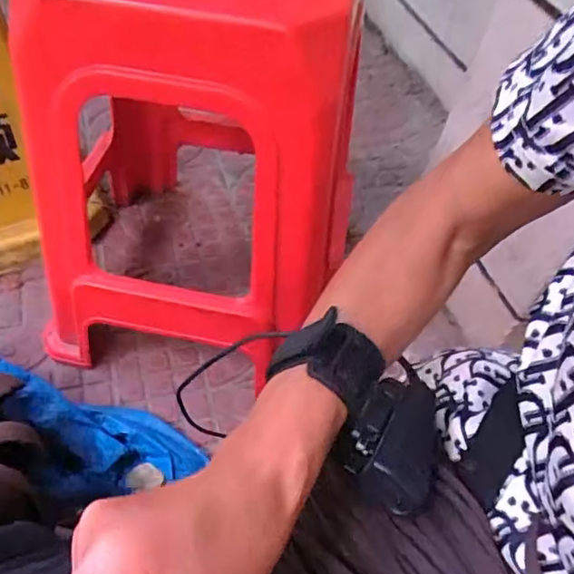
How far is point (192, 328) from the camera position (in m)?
0.660

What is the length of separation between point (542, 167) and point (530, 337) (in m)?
0.080

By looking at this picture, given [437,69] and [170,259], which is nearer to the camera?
[170,259]

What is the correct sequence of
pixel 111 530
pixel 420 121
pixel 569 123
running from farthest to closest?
pixel 420 121
pixel 569 123
pixel 111 530

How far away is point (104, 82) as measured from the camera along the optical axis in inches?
18.89

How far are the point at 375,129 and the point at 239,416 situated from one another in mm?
719

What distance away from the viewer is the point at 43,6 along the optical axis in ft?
1.472

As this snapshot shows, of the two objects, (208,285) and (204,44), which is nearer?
(204,44)

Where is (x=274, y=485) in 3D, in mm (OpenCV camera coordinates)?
(-5, 77, 210)

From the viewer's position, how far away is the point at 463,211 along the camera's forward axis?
0.306 metres

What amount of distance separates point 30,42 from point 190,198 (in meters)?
0.534

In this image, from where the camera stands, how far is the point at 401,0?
1.379m

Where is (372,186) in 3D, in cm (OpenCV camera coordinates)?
(16.1, -19.2, 108.9)

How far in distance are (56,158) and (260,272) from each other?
0.245 meters

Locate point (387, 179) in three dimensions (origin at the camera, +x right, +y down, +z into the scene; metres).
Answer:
(0.192, -0.206, 1.101)

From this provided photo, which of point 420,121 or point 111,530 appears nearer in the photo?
point 111,530

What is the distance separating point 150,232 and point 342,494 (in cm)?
73.1

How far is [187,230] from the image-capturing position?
949 mm

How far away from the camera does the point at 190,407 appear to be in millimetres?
741

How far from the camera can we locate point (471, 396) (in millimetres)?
324

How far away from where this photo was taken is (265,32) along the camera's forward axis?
434mm

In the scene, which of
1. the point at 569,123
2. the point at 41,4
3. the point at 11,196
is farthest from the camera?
the point at 11,196

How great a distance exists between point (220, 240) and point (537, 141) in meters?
0.735
